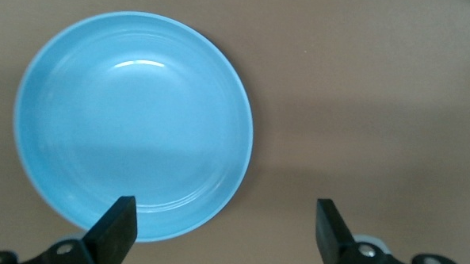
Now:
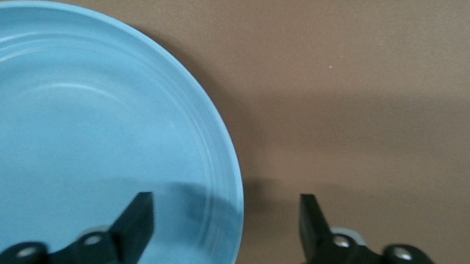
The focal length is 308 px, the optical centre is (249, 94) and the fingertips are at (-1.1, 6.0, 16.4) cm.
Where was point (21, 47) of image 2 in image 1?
[116, 39]
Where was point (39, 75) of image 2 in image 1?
[125, 57]
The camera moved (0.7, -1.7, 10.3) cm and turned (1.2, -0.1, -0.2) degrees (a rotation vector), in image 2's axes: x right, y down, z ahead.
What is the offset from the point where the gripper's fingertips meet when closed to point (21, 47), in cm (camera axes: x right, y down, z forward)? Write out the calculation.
Same point in image 1: (116, 39)
Lens distortion: small
Without the rotation = (116, 39) rotated by (-1.2, 0.1, 0.2) degrees = (117, 45)
Parallax in x = 117 - 21 = 96 px
Pixels from centre = 117 - 249 = -132 px
Depth = (focal length · move right - pixels from centre · move ahead) / parallax = (308 · 0.7 - (-132) · 10.3) / 96 = (215.6 - (-1359.6)) / 96 = 1575.2 / 96 = 16.4 cm
Right of the camera ≈ -12.3 cm
Down from the camera ≈ -2.5 cm
Offset = (right, down, depth) - fingertips = (-12.3, -2.5, 16.4) - (-1.1, 6.0, 16.4) = (-11.2, -8.5, 0.0) cm
If I closed now, would that point be between the fingertips? no
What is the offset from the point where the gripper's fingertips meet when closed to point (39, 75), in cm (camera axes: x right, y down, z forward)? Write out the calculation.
Same point in image 1: (125, 57)
Lens distortion: small
Without the rotation = (125, 57) rotated by (-1.2, 0.1, 0.2) degrees = (126, 63)
Parallax in x = 126 - 39 = 87 px
Pixels from centre = 126 - 249 = -123 px
Depth = (focal length · move right - pixels from centre · move ahead) / parallax = (308 · 0.7 - (-123) · 10.3) / 87 = (215.6 - (-1266.9)) / 87 = 1482.5 / 87 = 17.0 cm
Right of the camera ≈ -11.7 cm
Down from the camera ≈ -1.0 cm
Offset = (right, down, depth) - fingertips = (-11.7, -1.0, 17.0) - (-1.1, 6.0, 16.4) = (-10.6, -7.0, 0.6) cm
If I closed now, would that point be between the fingertips? no
